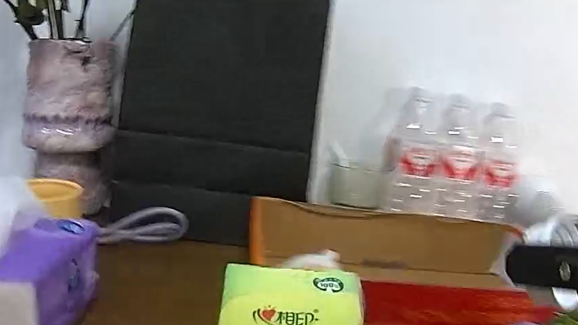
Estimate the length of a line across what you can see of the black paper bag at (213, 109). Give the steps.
Actual size ~ 24.6 cm
Endpoints: (120, 97), (317, 123)
Size in the image = sqrt((317 - 120)**2 + (123 - 97)**2) = 199 px
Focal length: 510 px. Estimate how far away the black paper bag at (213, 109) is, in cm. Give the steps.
Depth = focal length * actual size / size in the image = 510 * 24.6 / 199 = 63.0 cm
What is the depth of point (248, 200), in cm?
63.0
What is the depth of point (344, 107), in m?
0.714
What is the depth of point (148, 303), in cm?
44.6
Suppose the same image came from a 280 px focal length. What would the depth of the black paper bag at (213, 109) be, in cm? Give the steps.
Depth = focal length * actual size / size in the image = 280 * 24.6 / 199 = 34.6 cm
